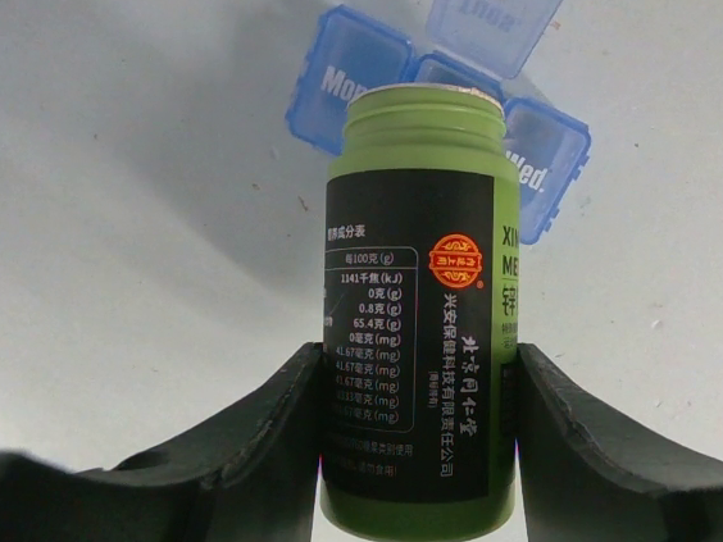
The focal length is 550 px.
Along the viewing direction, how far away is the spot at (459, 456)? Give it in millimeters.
I'd estimate 116 millimeters.
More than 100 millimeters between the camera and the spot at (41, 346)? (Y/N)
Y.
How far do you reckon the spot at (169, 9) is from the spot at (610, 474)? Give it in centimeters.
approx 18.8 centimeters
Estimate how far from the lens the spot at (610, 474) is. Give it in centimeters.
I'd estimate 6.8 centimeters.
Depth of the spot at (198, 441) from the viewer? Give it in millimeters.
About 86 millimeters from the camera.
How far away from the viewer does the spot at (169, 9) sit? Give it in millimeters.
It's 188 millimeters away.
